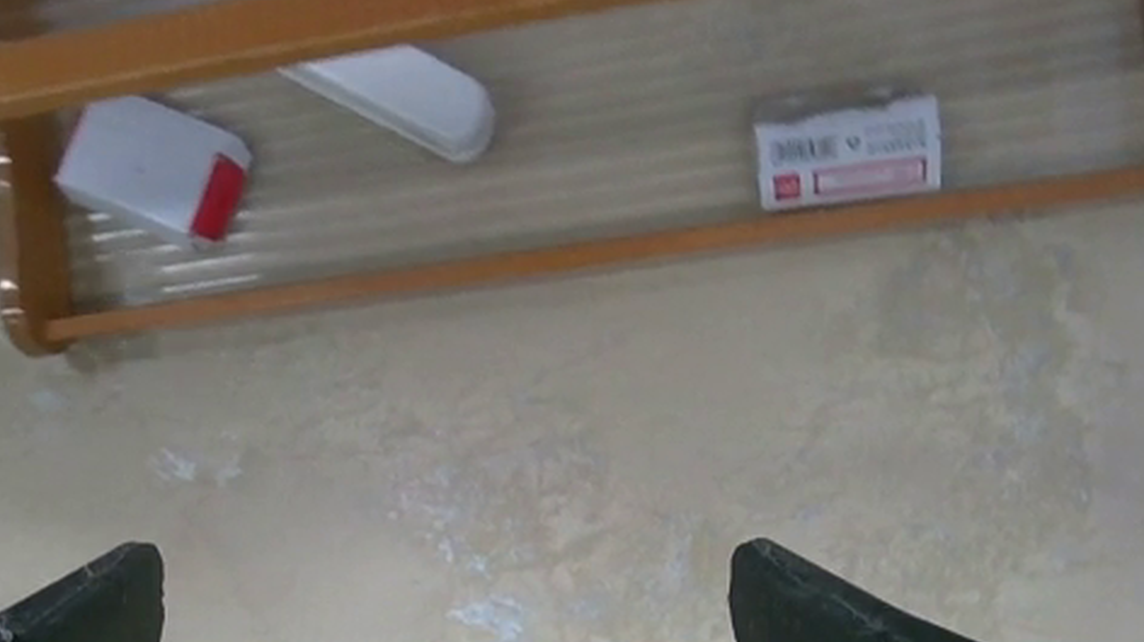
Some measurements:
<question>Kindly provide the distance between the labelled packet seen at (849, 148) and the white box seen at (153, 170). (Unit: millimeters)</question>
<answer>approx. 289 millimeters</answer>
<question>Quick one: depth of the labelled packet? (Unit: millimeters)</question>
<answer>approx. 370 millimeters</answer>
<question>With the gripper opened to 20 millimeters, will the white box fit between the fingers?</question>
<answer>no</answer>
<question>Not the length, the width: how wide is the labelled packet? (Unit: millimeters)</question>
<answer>approx. 68 millimeters</answer>
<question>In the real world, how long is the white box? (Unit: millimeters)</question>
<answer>approx. 79 millimeters</answer>
